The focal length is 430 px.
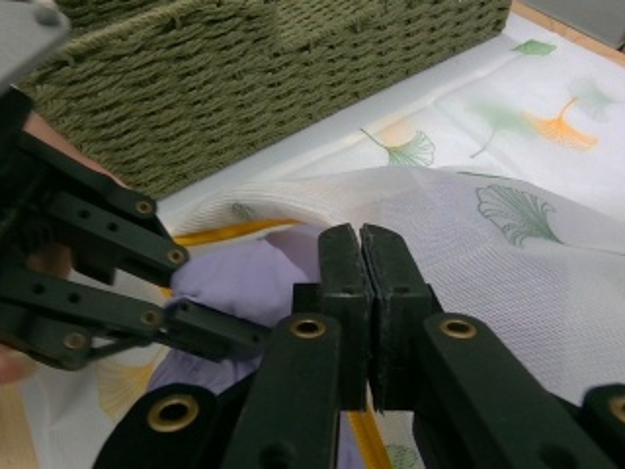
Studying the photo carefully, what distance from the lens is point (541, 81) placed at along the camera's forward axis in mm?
345

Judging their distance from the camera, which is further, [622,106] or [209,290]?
[622,106]

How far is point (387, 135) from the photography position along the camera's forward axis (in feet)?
1.060

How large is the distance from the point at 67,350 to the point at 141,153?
16.9 cm

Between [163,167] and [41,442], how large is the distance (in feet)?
0.560

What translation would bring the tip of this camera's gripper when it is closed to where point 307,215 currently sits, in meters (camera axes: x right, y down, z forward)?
(-0.013, -0.013, 0.045)

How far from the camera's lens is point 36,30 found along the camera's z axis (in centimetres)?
10.0

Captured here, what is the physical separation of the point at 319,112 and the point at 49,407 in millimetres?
258

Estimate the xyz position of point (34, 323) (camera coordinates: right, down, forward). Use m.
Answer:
(-0.082, 0.026, 0.126)

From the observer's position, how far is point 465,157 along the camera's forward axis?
305mm

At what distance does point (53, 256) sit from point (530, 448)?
16.3 cm

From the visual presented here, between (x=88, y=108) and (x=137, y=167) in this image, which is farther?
(x=137, y=167)

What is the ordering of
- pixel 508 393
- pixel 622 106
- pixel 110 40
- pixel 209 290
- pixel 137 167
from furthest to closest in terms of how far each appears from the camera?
pixel 622 106 → pixel 137 167 → pixel 110 40 → pixel 209 290 → pixel 508 393

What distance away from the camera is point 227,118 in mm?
287

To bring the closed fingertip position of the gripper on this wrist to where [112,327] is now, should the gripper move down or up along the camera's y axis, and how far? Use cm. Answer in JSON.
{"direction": "down", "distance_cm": 2.3}

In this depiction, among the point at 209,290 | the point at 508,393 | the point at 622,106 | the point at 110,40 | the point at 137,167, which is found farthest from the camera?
the point at 622,106

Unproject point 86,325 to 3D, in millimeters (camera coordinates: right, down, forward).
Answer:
(-71, 29, 134)

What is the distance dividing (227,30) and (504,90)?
0.227m

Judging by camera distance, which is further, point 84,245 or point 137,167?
point 137,167

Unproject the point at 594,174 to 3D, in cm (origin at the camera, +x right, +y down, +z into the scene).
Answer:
(19.5, -4.1, 28.8)

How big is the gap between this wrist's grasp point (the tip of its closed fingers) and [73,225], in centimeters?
9.8

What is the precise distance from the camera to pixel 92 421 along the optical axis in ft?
0.723

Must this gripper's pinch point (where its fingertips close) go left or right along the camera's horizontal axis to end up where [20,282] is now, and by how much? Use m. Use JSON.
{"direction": "left", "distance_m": 0.098}

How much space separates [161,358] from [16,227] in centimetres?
12.6

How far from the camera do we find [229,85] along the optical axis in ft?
0.894

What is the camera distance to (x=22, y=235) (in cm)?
13.7

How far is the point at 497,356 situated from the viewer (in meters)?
0.063
